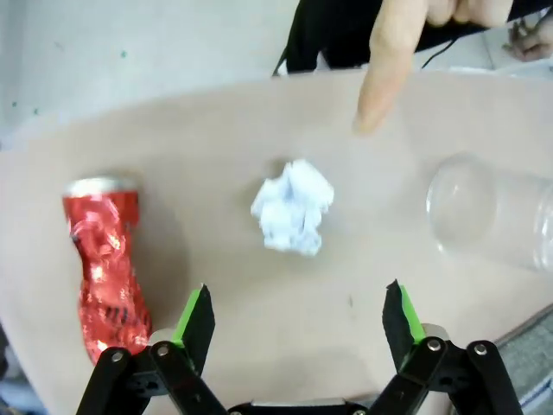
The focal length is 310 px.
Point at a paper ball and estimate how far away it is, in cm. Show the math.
Pixel: (293, 217)
Edges: (279, 250), (303, 159)
Size in the image = sqrt((303 - 279)^2 + (250 - 159)^2) = 94 px
Physical size: about 5.8 cm
Distance from the camera = focal length * physical size / size in the image = 310 * 5.8 / 94 = 19.1 cm
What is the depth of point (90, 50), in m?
0.926
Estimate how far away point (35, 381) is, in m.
0.206
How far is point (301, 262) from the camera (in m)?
0.228
